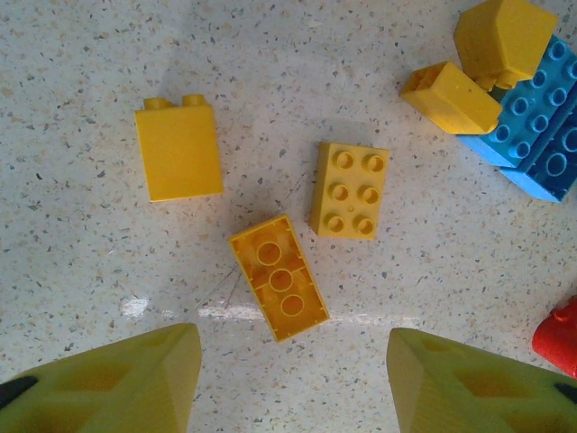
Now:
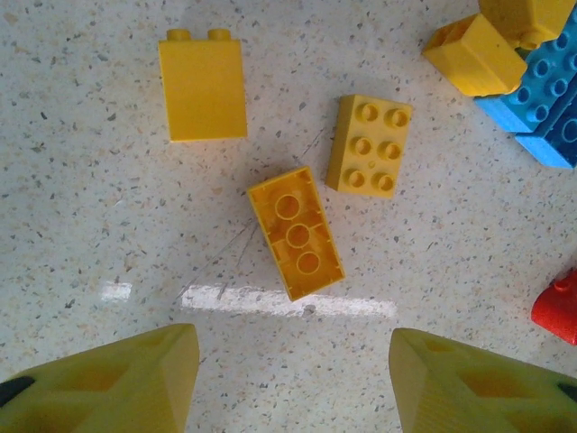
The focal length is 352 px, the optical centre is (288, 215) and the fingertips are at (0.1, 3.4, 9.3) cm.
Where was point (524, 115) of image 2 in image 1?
[506, 152]
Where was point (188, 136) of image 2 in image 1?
[167, 196]
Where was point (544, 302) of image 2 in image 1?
[545, 332]
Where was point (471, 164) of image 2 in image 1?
[457, 198]
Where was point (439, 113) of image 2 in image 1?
[421, 151]
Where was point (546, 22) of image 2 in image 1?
[519, 64]
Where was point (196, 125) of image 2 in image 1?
[173, 185]
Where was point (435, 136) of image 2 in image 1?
[419, 173]
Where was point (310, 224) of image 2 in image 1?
[292, 268]
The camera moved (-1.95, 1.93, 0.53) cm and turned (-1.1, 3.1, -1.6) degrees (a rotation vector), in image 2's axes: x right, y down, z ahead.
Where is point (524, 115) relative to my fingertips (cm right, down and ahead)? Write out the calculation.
Same point in image 1: (506, 152)
Lens distortion: small
Corrected for the turn = (506, 152) rotated by (1.1, -3.1, 1.6) degrees = (483, 153)
Parallax in x = 483 - 524 = -41 px
Pixels from centre = 483 - 288 = 195 px
Depth = (focal length * move right - pixels from centre * move ahead) / parallax = (352 * (-1.95) - 195 * 0.53) / (-41) = (-686.4 - 103.35) / (-41) = -789.75 / (-41) = 19.3 cm
Right of the camera = (x - centre x) * depth / focal length = (524 - 288) * 19.3 / 352 = 12.9 cm
Down from the camera = (y - centre y) * depth / focal length = (115 - 215) * 19.3 / 352 = -5.5 cm
From the fingertips = (right, down, depth) - fingertips = (12.9, -5.5, 19.3) - (0.1, 3.4, 9.3) = (12.8, -8.9, 10.0) cm
If I closed now, would that point be between the fingertips? no
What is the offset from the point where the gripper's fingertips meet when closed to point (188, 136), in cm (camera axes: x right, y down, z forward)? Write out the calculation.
Same point in image 1: (167, 196)
Lens distortion: small
Corrected for the turn = (167, 196) rotated by (1.1, -3.1, 1.6) degrees = (146, 185)
Parallax in y = 185 - 136 = 49 px
Pixels from centre = 185 - 215 = -30 px
Depth = (focal length * move down - pixels from centre * move ahead) / parallax = (352 * 1.93 - (-30) * 0.53) / 49 = (679.36 - (-15.9)) / 49 = 695.26 / 49 = 14.2 cm
Right of the camera = (x - centre x) * depth / focal length = (188 - 288) * 14.2 / 352 = -4.0 cm
Down from the camera = (y - centre y) * depth / focal length = (136 - 215) * 14.2 / 352 = -3.2 cm
From the fingertips = (right, down, depth) - fingertips = (-4.0, -3.2, 14.2) - (0.1, 3.4, 9.3) = (-4.1, -6.6, 4.9) cm
If I closed now, would that point be between the fingertips? no
